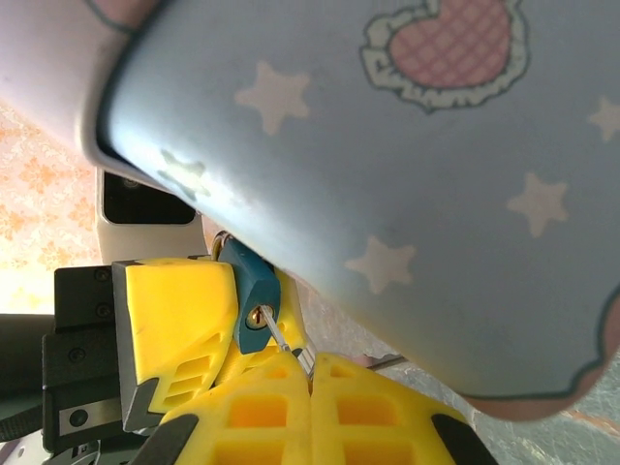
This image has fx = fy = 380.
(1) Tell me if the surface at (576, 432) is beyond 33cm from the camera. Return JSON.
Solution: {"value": false}
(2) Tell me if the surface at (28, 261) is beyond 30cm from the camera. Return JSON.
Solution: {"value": true}
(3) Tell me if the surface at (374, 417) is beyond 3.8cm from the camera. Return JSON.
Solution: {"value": true}
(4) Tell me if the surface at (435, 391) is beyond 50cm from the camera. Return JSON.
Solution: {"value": false}
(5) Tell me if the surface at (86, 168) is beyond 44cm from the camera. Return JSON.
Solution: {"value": true}
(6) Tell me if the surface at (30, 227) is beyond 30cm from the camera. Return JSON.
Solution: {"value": true}
